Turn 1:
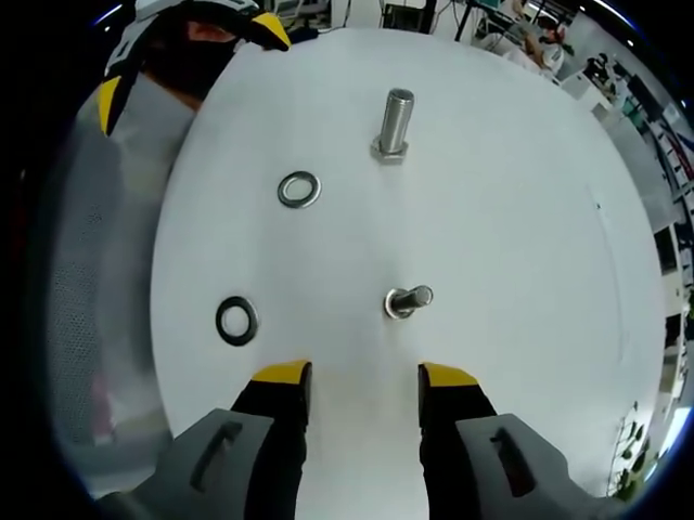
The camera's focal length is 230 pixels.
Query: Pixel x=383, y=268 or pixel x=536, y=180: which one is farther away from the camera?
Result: Pixel x=536, y=180.
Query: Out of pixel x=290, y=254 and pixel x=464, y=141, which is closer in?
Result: Pixel x=290, y=254.
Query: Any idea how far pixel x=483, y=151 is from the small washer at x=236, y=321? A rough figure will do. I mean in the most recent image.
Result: 281 mm.
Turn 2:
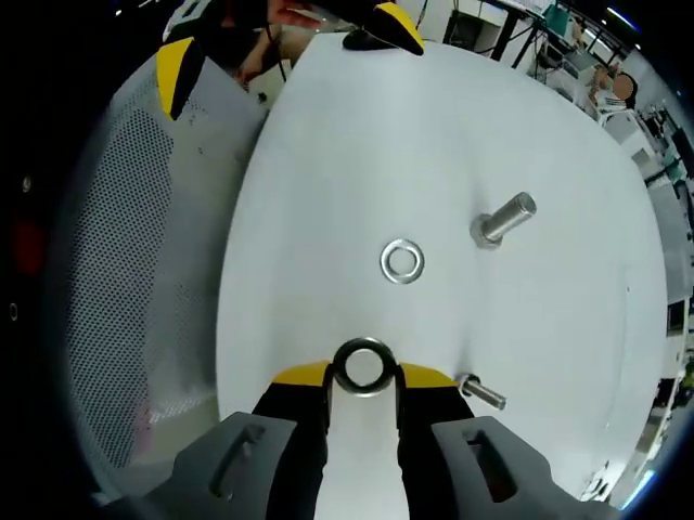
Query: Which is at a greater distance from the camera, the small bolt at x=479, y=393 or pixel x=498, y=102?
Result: Pixel x=498, y=102.
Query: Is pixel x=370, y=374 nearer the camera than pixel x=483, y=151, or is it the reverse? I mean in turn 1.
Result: Pixel x=370, y=374.
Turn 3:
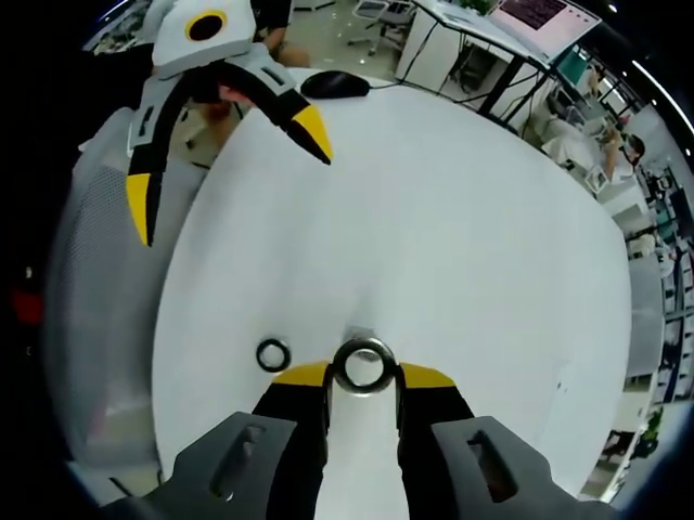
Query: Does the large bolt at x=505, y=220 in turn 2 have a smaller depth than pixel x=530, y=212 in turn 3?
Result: Yes.
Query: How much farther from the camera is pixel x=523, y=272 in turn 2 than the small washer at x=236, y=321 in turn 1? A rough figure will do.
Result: 32 mm.
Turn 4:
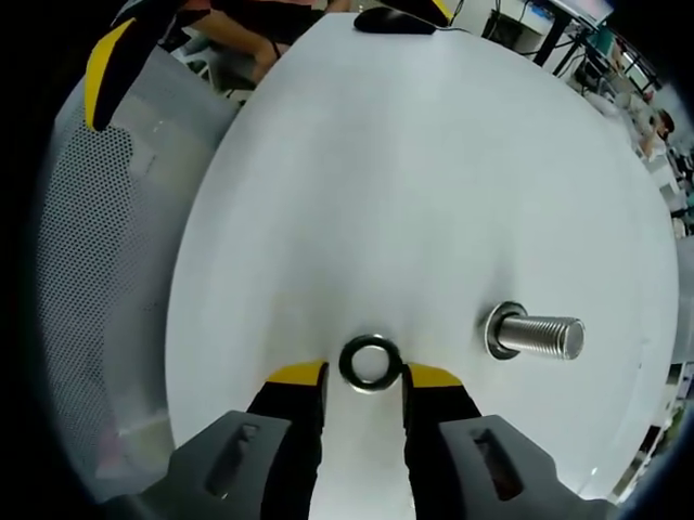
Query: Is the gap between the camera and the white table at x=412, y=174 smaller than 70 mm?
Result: No.
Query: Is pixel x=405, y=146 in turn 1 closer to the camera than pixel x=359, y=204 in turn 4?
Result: No.
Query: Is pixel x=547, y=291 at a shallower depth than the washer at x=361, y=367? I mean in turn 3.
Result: No.
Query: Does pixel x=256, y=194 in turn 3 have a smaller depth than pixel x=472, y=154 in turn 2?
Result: No.
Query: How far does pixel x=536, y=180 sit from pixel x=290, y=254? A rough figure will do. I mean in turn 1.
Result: 278 mm.
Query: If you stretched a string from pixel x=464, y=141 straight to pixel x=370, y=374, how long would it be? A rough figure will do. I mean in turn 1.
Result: 239 mm.
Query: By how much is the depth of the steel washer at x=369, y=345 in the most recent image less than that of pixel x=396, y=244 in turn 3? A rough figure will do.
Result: 122 mm.
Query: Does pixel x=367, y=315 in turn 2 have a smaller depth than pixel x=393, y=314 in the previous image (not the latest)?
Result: Yes.
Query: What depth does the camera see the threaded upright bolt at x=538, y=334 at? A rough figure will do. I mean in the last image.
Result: 76 mm.
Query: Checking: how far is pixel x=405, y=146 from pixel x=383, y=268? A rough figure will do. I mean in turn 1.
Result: 109 mm.
